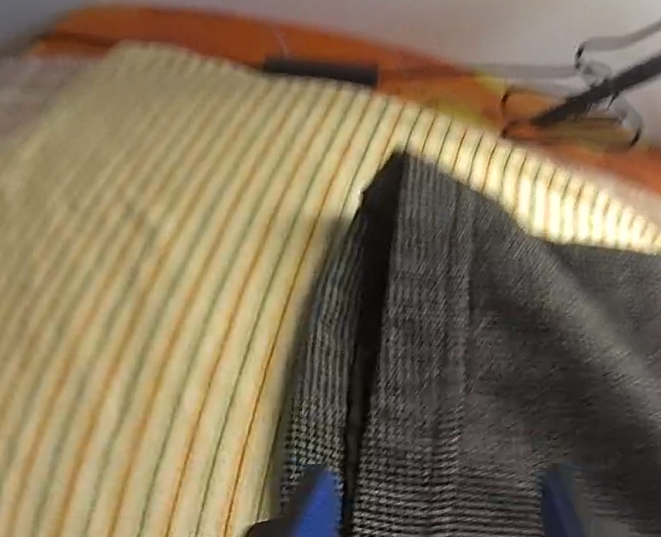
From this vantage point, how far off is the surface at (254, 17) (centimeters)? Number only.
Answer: 33.9
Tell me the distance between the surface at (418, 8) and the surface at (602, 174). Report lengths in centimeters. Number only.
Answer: 16.4
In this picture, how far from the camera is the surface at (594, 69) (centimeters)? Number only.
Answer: 32.2
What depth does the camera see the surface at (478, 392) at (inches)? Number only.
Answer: 6.6
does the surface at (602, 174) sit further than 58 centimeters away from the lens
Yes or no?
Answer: no
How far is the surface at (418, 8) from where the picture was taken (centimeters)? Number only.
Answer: 31.9
